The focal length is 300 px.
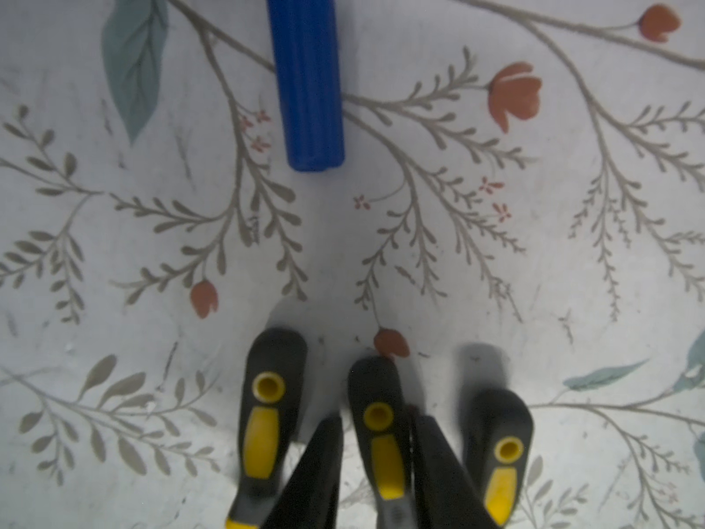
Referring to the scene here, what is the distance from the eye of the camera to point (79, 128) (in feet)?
0.26

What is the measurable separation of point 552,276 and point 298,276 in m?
0.08

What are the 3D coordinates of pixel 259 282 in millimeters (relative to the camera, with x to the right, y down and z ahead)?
(-26, 5, 87)

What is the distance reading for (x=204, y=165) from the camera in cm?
8.1

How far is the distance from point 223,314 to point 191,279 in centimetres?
1.3

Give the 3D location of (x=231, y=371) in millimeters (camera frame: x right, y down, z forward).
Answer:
(-36, 30, 92)

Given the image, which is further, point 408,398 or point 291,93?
point 408,398

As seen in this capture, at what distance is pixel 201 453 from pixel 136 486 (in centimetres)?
2.4

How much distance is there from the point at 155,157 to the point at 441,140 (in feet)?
0.25

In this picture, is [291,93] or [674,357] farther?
[674,357]

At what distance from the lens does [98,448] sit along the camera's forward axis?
0.10 m

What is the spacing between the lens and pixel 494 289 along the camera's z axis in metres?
0.09

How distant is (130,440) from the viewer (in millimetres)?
97

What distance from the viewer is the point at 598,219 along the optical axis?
82 mm

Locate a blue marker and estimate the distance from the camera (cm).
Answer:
(309, 82), 6.5 cm

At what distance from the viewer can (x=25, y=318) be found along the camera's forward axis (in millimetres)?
90

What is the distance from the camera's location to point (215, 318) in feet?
0.29

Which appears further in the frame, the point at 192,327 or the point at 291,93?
the point at 192,327
